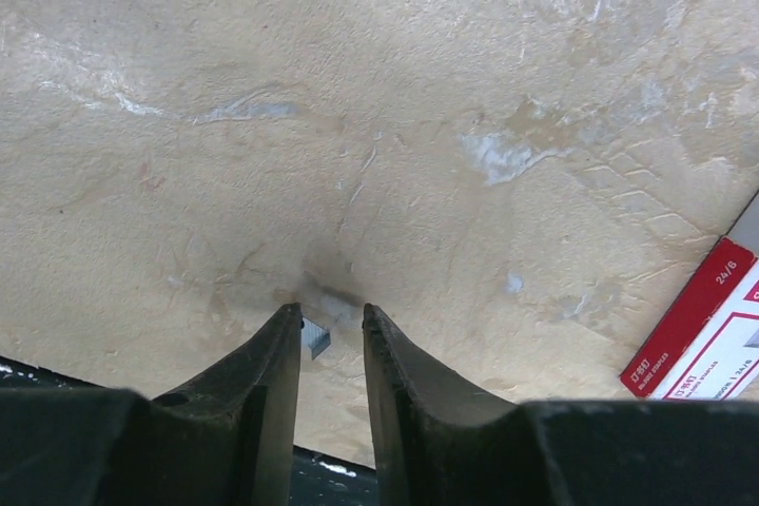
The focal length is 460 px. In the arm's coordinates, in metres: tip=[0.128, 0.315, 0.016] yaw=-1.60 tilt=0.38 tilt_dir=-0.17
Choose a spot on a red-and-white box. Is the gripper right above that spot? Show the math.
Red-and-white box: pixel (703, 353)
Spot straight below the gripper: (327, 320)
Offset right in the image ~ 0.132 m
Offset up in the image ~ -0.011 m
Image right, in the arm's axes = (cos(yaw), sin(yaw)) = (cos(-1.60), sin(-1.60)) = (-0.029, -1.000)
Image up, in the arm's axes = (-sin(yaw), cos(yaw)) = (1.000, -0.029)
Move = offset right * image right + offset up * image up = 0.132 * (-0.029, -1.000) + (-0.011) * (1.000, -0.029) = (-0.015, -0.132) m
New position = tip + move = (0.128, 0.315) + (-0.015, -0.132) = (0.113, 0.183) m
Distance to move = sqrt((-0.015)**2 + (-0.132)**2) = 0.133 m
Lined up (within 0.02 m)? 0.133 >= 0.02, so no
